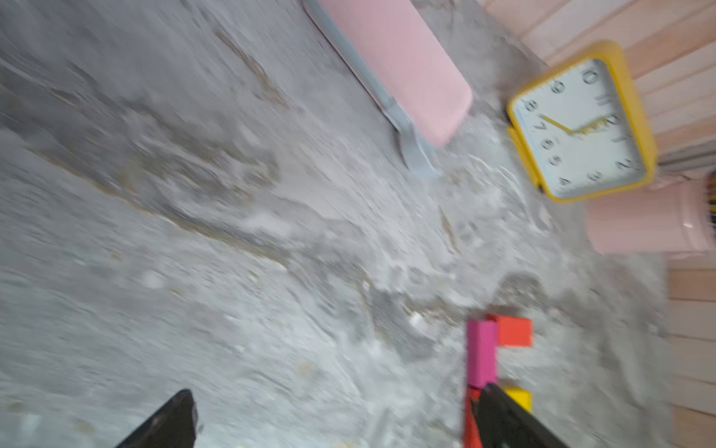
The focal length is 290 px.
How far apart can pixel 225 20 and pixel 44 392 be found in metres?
0.25

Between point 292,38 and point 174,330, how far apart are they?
0.23m

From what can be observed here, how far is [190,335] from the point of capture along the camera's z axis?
176 millimetres

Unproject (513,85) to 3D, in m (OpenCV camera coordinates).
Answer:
(0.198, -0.166, 0.392)

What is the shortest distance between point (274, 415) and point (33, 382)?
0.450 feet

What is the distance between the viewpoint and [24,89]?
15.0 cm

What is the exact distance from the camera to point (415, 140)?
0.834 feet

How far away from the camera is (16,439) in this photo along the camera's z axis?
13.1 centimetres

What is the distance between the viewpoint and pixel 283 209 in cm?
21.8

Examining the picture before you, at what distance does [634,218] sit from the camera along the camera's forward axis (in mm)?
409

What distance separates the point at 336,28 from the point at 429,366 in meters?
0.29

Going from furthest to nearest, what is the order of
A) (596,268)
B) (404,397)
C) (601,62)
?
1. (596,268)
2. (601,62)
3. (404,397)

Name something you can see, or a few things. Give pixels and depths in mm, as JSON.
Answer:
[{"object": "magenta block", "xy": [483, 354], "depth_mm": 289}]

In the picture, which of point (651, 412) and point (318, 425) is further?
point (651, 412)

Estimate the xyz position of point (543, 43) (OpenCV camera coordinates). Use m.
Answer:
(0.265, -0.241, 0.441)

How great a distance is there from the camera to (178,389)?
0.554ft

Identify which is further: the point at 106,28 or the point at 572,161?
the point at 572,161

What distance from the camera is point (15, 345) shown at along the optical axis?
13.5cm
